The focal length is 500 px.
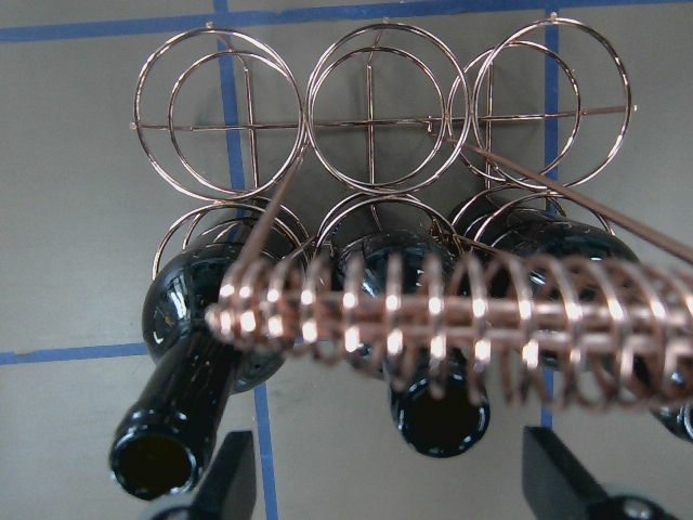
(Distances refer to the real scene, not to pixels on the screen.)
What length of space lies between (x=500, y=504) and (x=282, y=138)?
360 millimetres

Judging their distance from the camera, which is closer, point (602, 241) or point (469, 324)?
point (469, 324)

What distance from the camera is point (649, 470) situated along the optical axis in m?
0.437

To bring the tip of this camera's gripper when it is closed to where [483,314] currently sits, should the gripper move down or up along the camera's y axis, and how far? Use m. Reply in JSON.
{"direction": "up", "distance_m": 0.039}

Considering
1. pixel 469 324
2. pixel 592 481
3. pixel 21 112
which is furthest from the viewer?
pixel 21 112

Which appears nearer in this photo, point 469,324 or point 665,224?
point 469,324

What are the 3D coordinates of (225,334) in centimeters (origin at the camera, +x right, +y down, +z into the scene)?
(-4.5, 2.7, 18.3)

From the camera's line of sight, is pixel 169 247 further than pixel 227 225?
Yes

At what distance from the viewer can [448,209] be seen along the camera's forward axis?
0.383 metres

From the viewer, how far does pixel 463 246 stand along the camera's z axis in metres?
0.292

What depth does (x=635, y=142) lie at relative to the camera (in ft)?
1.248

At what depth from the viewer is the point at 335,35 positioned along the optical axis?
14.10 inches

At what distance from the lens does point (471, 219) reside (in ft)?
1.162

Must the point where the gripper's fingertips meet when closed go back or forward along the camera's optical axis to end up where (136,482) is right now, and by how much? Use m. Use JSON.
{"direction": "back", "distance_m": 0.018}

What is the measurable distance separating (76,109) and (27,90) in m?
0.036

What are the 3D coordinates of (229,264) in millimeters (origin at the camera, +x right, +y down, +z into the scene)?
(-53, 2, 223)

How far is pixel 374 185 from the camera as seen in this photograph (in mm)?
328

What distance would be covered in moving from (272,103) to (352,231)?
0.110 metres

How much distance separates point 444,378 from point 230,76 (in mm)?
282

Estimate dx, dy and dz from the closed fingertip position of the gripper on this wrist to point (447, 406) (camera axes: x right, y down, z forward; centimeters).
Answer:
(2.2, -0.7, 1.2)

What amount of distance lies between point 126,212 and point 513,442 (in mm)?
364

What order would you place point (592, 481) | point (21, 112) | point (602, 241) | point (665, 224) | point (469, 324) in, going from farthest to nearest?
point (665, 224) > point (21, 112) > point (602, 241) > point (469, 324) > point (592, 481)

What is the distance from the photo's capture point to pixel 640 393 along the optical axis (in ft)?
0.554

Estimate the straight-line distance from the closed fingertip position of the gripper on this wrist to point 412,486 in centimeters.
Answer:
30.8

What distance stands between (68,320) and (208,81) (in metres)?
0.213

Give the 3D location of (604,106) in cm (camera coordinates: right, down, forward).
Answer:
(19.0, -11.4, 37.4)

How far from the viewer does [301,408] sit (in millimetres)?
414
